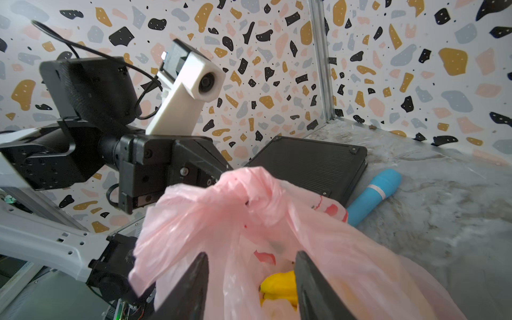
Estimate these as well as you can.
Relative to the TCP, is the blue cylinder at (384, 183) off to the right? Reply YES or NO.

YES

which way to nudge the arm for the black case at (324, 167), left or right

Easy: right.

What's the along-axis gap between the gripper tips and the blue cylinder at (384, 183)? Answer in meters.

0.251 meters or so.

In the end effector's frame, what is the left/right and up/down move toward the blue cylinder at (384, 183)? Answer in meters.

It's 0.273 meters right and 0.121 meters down in the gripper's frame.

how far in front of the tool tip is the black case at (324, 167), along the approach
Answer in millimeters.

323 millimeters ahead.

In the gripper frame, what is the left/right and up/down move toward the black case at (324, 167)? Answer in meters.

The alignment correction needed for the black case at (324, 167) in the end effector's frame is 0.173 meters right and 0.125 meters down.

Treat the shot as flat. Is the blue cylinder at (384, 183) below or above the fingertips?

The blue cylinder at (384, 183) appears above the fingertips in the shot.

